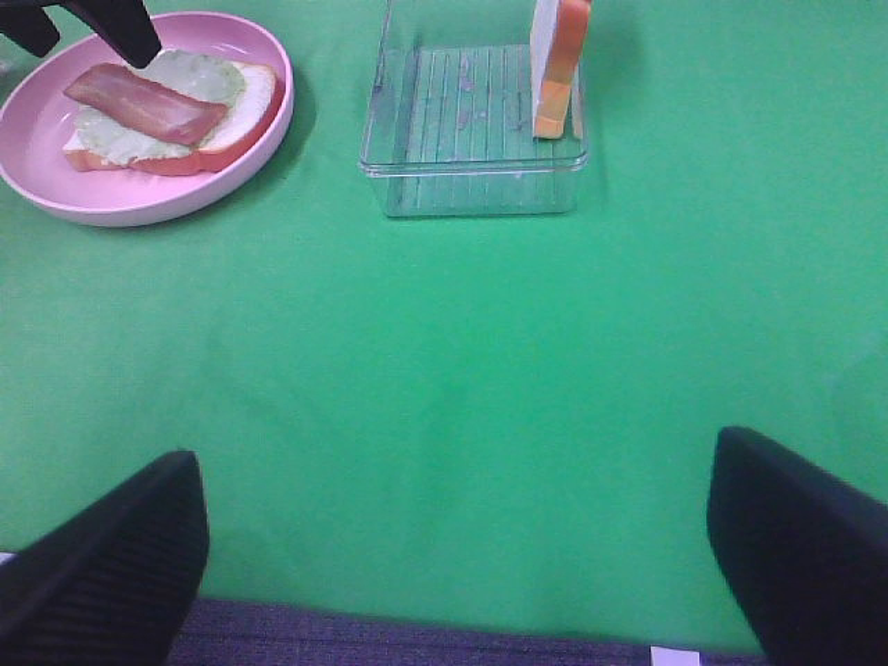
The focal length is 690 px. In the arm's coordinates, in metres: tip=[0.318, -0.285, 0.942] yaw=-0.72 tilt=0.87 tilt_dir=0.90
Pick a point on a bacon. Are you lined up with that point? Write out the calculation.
Bacon: at (143, 104)
Where the gripper would land if lowered straight down: (455, 611)
Gap right in the picture ≈ -0.202 m
Gap up in the picture ≈ 0.311 m
Picture right, in the arm's axes = (cos(yaw), sin(yaw)) = (cos(-0.72), sin(-0.72)) = (0.752, -0.659)
Picture up, in the arm's axes = (-sin(yaw), cos(yaw)) = (0.659, 0.752)
Move = gap right × picture right + gap up × picture up = -0.202 × (0.752, -0.659) + 0.311 × (0.659, 0.752) = (0.053, 0.367) m
Target = tip + move = (0.318, -0.285) + (0.053, 0.367) = (0.371, 0.082) m
Distance to move = √(0.053² + 0.367²) = 0.371 m
Lined up (within 0.02 m)? 0.371 ≥ 0.02, so no
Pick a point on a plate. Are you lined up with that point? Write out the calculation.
Plate: at (125, 197)
Where the gripper would land if lowered straight down: (455, 611)
Gap right in the picture ≈ -0.214 m
Gap up in the picture ≈ 0.254 m
Picture right, in the arm's axes = (cos(yaw), sin(yaw)) = (cos(-0.72), sin(-0.72)) = (0.752, -0.659)
Picture up, in the arm's axes = (-sin(yaw), cos(yaw)) = (0.659, 0.752)
Move = gap right × picture right + gap up × picture up = -0.214 × (0.752, -0.659) + 0.254 × (0.659, 0.752) = (0.006, 0.332) m
Target = tip + move = (0.318, -0.285) + (0.006, 0.332) = (0.324, 0.047) m
Distance to move = √(0.006² + 0.332²) = 0.332 m
Lined up (within 0.02 m)? 0.332 ≥ 0.02, so no
